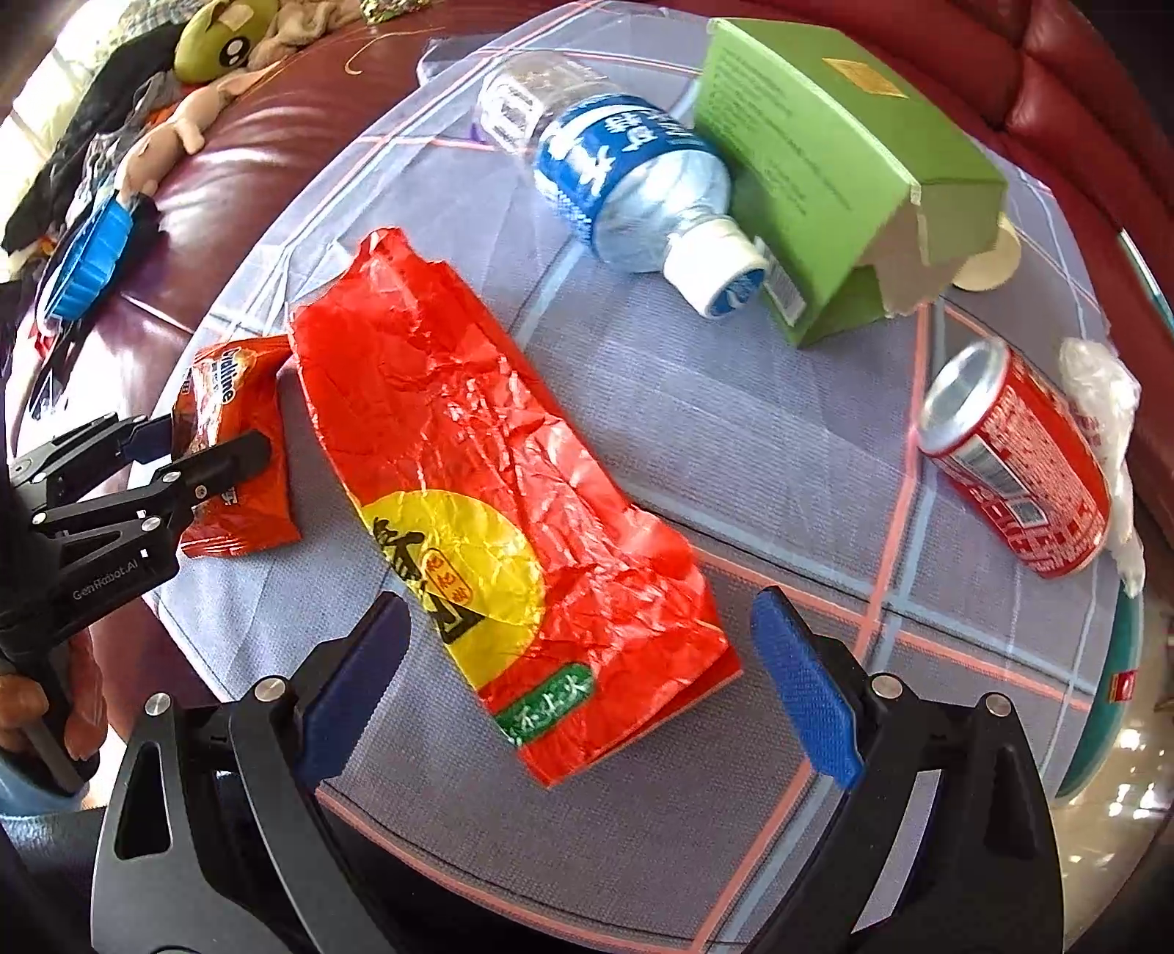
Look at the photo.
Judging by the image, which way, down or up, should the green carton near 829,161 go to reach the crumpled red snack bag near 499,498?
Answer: Down.
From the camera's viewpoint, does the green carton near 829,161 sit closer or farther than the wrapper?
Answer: Closer.
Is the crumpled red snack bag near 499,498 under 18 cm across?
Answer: Yes.
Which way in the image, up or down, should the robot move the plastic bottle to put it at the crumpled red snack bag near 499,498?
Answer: Down.
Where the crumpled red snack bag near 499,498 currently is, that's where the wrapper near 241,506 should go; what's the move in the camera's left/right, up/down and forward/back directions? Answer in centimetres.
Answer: Right by 10.4 cm, up by 0.4 cm, forward by 1.2 cm.
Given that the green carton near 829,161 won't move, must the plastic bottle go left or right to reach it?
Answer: Right.
